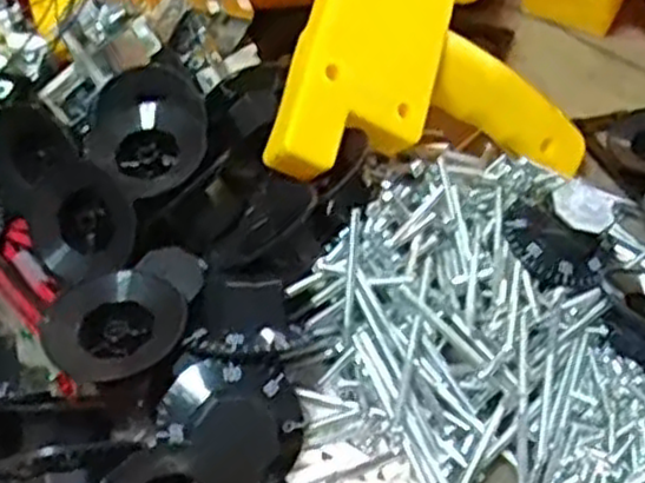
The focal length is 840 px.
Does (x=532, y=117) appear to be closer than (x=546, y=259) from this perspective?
No

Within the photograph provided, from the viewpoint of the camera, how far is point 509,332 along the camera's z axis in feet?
1.048

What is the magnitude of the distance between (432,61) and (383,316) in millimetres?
123

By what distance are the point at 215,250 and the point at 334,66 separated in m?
0.089

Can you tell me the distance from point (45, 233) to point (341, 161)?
123mm

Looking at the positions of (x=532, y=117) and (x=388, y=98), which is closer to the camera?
(x=388, y=98)

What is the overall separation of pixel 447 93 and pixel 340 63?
0.209 feet

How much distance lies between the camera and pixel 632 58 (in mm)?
528

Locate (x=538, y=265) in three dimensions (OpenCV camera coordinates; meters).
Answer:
(0.088, 0.010, 0.342)

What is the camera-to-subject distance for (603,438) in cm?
30.3

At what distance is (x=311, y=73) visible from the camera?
34.2 cm

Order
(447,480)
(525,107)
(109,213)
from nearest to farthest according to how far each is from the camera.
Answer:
1. (447,480)
2. (109,213)
3. (525,107)

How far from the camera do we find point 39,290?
338 mm

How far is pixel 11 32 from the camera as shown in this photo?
1.388 ft

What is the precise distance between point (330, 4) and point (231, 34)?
0.068 meters

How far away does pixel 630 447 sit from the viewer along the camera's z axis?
11.88 inches

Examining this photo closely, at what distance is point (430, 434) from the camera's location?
30.0cm

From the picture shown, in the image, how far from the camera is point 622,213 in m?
0.408

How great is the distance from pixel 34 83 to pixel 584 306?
0.878ft

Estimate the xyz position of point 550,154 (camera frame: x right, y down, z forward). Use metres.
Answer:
(0.110, -0.042, 0.408)

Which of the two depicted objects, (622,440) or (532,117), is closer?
(622,440)

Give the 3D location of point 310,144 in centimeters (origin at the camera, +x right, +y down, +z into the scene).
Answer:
(-0.5, -3.9, 33.5)

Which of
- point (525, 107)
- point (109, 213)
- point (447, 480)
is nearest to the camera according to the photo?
point (447, 480)
